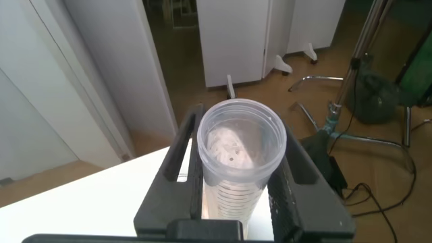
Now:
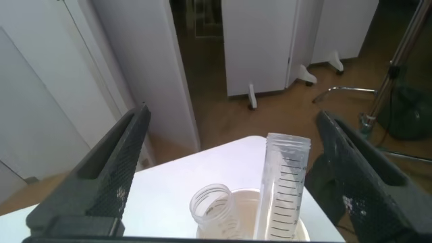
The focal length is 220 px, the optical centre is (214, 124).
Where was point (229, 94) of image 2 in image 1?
[207, 85]
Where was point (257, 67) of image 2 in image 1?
[234, 59]
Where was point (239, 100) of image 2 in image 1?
[218, 91]
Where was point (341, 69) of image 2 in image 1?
[315, 58]
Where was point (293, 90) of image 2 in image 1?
[270, 80]
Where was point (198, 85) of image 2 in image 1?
[177, 77]
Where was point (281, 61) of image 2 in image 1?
[256, 52]
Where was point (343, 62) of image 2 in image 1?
[317, 52]
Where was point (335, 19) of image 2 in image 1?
[307, 10]
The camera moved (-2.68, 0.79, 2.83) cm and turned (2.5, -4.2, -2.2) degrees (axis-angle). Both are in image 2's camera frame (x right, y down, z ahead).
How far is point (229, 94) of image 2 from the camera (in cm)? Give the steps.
In image 1: (207, 85)
Lens distortion: small
With the camera's turn undone = (207, 85) rotated by (-2.5, 4.2, 2.2) degrees = (224, 95)
Shift in x = 224 - 229 = -5 px, too small to triangulate
Depth ~ 149.4 cm
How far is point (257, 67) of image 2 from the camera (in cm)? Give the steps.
In image 1: (234, 59)
Lens distortion: small
With the camera's turn undone = (234, 59) rotated by (-2.5, 4.2, 2.2) degrees = (252, 70)
Shift in x = 252 - 257 = -5 px, too small to triangulate
Depth ~ 137.4 cm
